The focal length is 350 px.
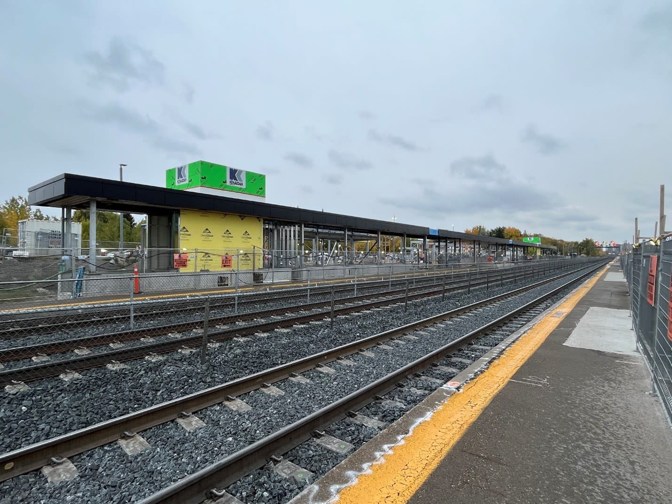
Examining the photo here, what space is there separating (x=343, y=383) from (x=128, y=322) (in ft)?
22.4

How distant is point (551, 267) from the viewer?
41062mm

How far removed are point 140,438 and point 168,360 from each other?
2.68 metres

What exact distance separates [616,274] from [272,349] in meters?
46.2

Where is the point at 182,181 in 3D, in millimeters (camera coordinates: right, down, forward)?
(-11445, -5277, 26297)

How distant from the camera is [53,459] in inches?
136

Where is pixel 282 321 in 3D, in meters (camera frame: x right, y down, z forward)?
(-1.36, 1.77, 9.00)

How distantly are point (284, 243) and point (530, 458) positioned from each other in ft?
79.2

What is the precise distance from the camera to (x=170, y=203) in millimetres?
17344

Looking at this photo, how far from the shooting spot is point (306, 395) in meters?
5.03

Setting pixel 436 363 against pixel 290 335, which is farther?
pixel 290 335

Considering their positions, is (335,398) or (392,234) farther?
(392,234)

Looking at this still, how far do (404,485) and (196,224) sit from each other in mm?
18701

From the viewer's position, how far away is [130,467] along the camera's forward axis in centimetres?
343

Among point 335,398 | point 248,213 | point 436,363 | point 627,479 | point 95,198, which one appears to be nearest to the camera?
point 627,479

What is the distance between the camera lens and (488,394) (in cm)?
464

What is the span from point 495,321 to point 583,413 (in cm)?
563

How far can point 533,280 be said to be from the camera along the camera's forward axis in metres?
27.3

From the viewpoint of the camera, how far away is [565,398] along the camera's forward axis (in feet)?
15.0

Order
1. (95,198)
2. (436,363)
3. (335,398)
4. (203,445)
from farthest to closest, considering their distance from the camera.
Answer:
(95,198)
(436,363)
(335,398)
(203,445)

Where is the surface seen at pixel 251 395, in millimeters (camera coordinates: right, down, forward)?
(-1211, 2046, 5047)

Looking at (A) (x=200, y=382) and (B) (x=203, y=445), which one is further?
(A) (x=200, y=382)

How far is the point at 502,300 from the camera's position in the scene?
50.7 ft
